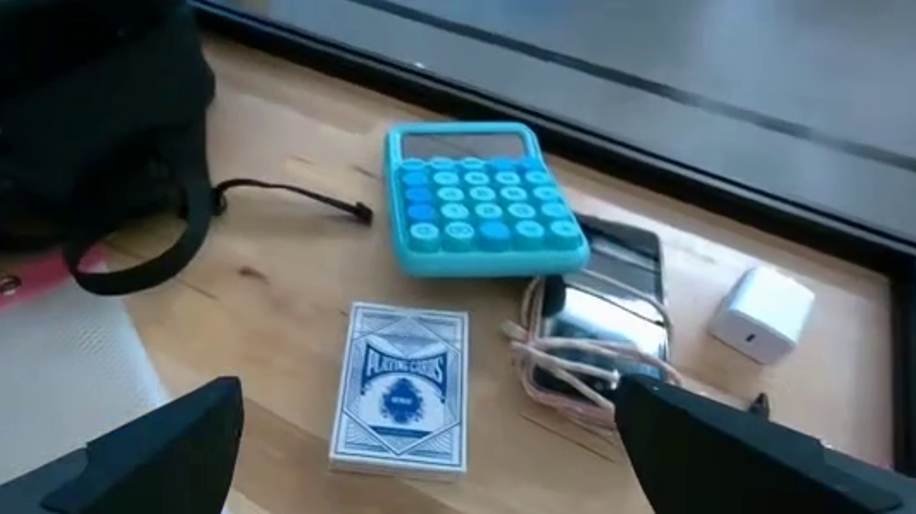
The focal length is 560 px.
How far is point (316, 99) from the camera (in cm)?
44.8
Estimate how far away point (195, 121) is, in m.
0.398
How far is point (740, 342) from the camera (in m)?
0.323
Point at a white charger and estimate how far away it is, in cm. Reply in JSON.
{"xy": [763, 314], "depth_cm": 31.2}
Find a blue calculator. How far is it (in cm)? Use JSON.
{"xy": [483, 200], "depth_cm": 33.3}
